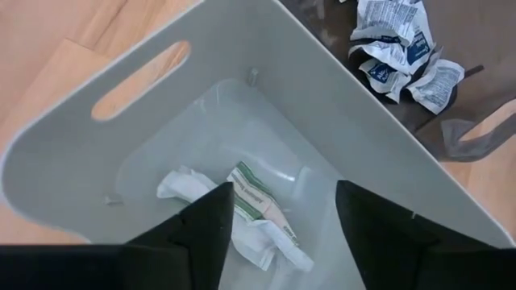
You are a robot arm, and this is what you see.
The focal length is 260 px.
In the frame, the small white packet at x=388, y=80 relative to the pale grey plastic tray at x=76, y=159 is on the right.
the pale grey plastic tray at x=76, y=159 is the destination; in depth from the camera, the small white packet goes closer
The vertical direction in the picture that takes the small white packet to the pale grey plastic tray at x=76, y=159 is down.
